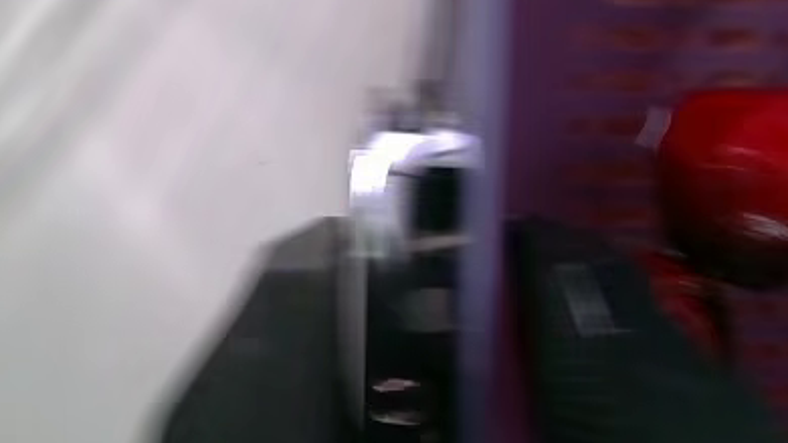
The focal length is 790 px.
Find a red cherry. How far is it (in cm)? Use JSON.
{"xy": [766, 170], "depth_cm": 10.5}
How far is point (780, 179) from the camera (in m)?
0.104
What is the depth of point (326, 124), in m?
0.156
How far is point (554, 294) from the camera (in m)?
0.076
